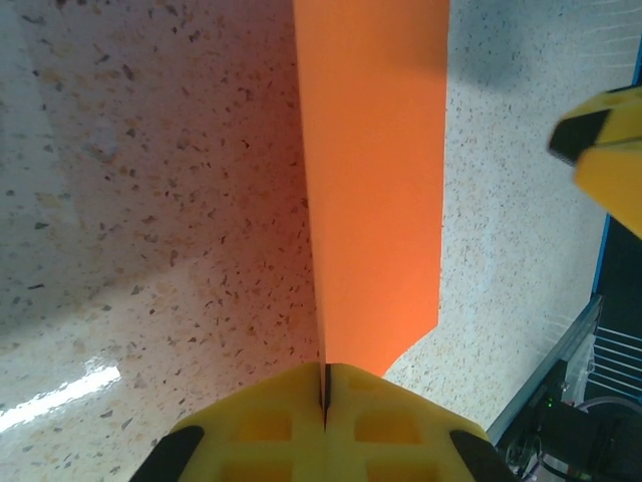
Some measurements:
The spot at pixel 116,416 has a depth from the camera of 11.5 cm.
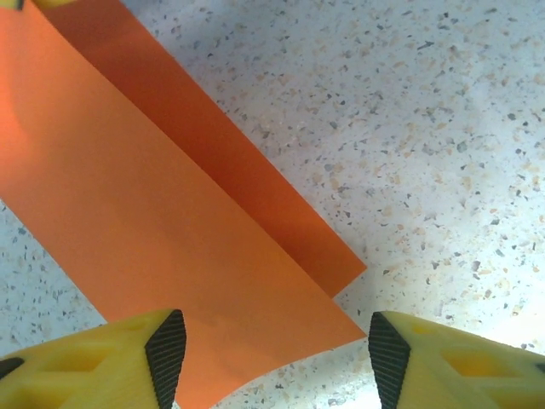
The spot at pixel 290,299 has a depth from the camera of 12.1 cm.
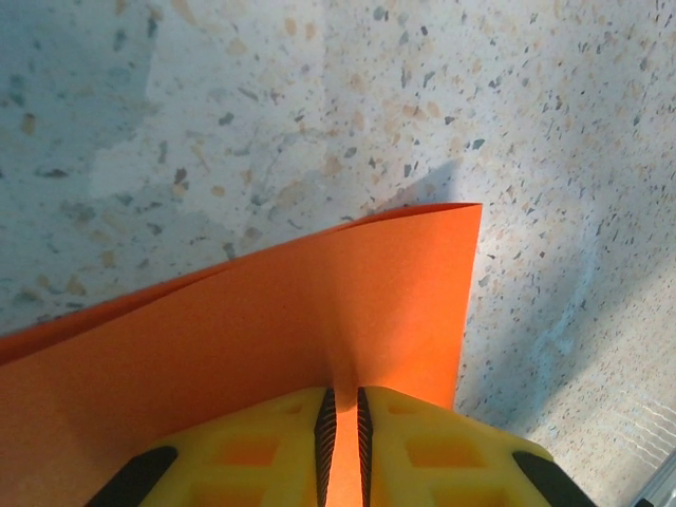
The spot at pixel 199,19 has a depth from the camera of 5.3 cm.
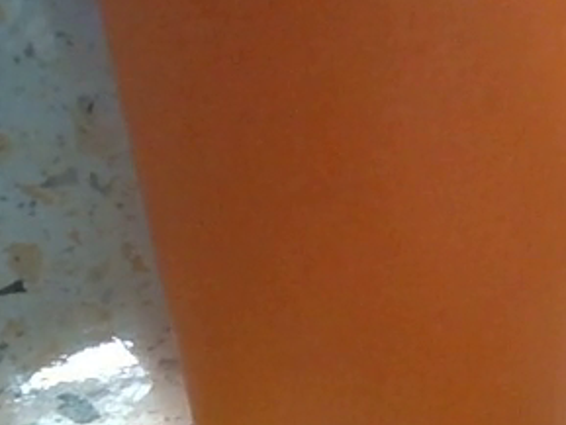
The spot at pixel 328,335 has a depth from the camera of 7.9 cm.
